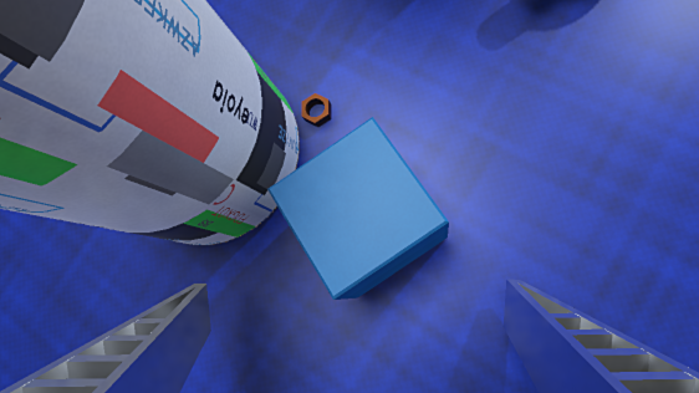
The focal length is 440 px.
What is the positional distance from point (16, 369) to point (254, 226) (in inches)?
4.06

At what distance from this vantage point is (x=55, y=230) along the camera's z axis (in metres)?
0.171

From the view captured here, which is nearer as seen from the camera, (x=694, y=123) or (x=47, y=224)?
(x=694, y=123)

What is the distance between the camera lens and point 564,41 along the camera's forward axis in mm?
146

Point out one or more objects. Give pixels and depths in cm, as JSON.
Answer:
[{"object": "nut", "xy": [312, 102], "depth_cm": 15.7}, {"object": "cube", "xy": [360, 212], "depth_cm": 11.3}, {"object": "can", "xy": [113, 103], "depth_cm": 7.3}]

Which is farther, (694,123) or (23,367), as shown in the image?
(23,367)

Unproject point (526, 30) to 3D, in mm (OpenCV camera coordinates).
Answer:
(60, -56, 149)

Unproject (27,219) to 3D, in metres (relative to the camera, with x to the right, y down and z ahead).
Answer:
(-0.125, 0.009, 0.174)

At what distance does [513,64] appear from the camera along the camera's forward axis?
148 millimetres

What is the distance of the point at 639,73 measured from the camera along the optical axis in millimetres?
139

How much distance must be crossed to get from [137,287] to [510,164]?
0.135 meters

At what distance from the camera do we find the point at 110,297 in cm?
16.0

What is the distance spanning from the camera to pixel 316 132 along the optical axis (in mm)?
157

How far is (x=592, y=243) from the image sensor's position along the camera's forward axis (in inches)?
5.19

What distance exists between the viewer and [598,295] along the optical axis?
0.129 meters

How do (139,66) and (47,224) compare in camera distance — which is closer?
(139,66)

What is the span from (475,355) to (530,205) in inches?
1.90

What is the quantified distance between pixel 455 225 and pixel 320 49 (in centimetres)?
8.1
